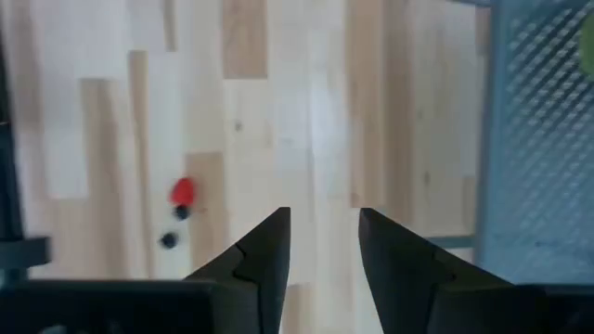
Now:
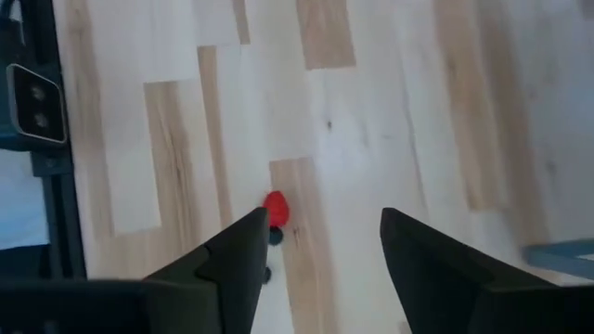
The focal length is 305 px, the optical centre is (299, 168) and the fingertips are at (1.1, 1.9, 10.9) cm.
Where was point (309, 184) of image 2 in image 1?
[217, 174]
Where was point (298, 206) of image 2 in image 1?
[205, 191]
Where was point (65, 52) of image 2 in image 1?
[9, 42]
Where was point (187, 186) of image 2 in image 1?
[113, 168]
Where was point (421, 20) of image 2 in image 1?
[333, 43]
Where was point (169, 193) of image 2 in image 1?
[97, 171]
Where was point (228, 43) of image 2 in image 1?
[156, 49]
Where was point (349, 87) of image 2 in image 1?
[260, 97]
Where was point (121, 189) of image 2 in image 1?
[55, 164]
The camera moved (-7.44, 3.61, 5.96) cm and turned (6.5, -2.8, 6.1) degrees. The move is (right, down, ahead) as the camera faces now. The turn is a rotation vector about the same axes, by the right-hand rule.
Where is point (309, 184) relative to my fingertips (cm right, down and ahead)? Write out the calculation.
Match in image 1: (217, 174)
Lens distortion: small
With the camera's turn undone = (217, 174) rotated by (-6.5, 2.8, -6.1) degrees = (235, 216)
Parallax in x = 235 - 309 = -74 px
Pixels from centre = 235 - 299 = -64 px
Depth = (focal length * move right - pixels from centre * move ahead) / parallax = (305 * (-7.44) - (-64) * 5.96) / (-74) = (-2269.2 - (-381.44)) / (-74) = -1887.76 / (-74) = 25.5 cm
Right of the camera = (x - centre x) * depth / focal length = (309 - 299) * 25.5 / 305 = 0.8 cm
Down from the camera = (y - centre y) * depth / focal length = (184 - 168) * 25.5 / 305 = 1.3 cm
From the fingertips = (right, down, depth) - fingertips = (0.8, 1.3, 25.5) - (1.1, 1.9, 10.9) = (-0.3, -0.6, 14.6) cm
Would the fingertips close on that exact spot? no
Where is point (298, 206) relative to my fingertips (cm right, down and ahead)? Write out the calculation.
Match in image 1: (205, 191)
Lens distortion: small
With the camera's turn undone = (205, 191) rotated by (-6.5, 2.8, -6.1) degrees = (224, 235)
Parallax in x = 224 - 298 = -74 px
Pixels from centre = 224 - 299 = -75 px
Depth = (focal length * move right - pixels from centre * move ahead) / parallax = (305 * (-7.44) - (-75) * 5.96) / (-74) = (-2269.2 - (-447)) / (-74) = -1822.2 / (-74) = 24.6 cm
Right of the camera = (x - centre x) * depth / focal length = (298 - 299) * 24.6 / 305 = -0.1 cm
Down from the camera = (y - centre y) * depth / focal length = (206 - 168) * 24.6 / 305 = 3.1 cm
From the fingertips = (right, down, depth) - fingertips = (-0.1, 3.1, 24.6) - (1.1, 1.9, 10.9) = (-1.2, 1.2, 13.7) cm
Would the fingertips close on that exact spot? no
